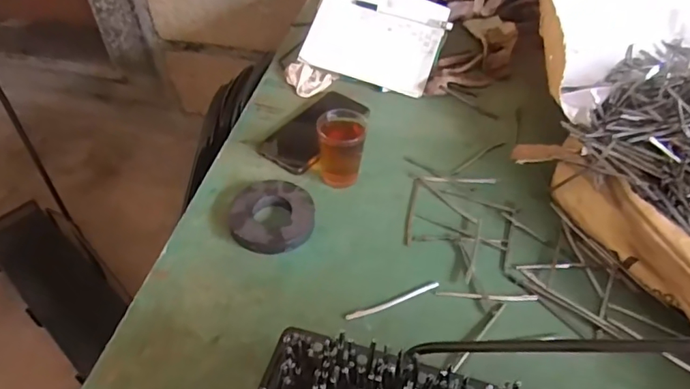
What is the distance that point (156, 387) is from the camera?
0.440m

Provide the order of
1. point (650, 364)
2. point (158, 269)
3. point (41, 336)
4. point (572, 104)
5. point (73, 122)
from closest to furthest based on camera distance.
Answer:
point (650, 364) < point (158, 269) < point (572, 104) < point (41, 336) < point (73, 122)

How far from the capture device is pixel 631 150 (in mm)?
540

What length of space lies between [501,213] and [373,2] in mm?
419

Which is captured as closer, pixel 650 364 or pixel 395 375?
pixel 395 375

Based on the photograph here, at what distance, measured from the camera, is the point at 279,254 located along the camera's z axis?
1.778ft

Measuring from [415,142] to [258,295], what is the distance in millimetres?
304

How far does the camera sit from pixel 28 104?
156.2cm

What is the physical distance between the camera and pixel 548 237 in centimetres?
57.4

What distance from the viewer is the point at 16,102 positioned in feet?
5.066

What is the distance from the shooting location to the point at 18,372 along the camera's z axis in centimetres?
109.2

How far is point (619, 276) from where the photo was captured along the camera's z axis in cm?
54.5

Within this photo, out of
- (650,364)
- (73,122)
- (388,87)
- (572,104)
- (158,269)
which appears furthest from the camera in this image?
(73,122)

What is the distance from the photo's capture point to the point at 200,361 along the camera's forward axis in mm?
462

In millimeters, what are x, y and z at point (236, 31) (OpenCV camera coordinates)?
(-273, -407, 1253)

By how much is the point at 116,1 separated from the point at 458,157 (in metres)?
1.064

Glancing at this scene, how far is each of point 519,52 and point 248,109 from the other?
45.3 centimetres

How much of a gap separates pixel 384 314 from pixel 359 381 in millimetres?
176

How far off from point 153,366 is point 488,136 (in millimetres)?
504

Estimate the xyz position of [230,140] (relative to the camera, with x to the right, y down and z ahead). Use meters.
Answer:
(-0.154, -0.072, 0.674)

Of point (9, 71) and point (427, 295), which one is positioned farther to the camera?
point (9, 71)

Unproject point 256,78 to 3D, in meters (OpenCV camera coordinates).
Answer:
(-0.134, -0.176, 0.758)

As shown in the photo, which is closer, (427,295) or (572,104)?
(427,295)
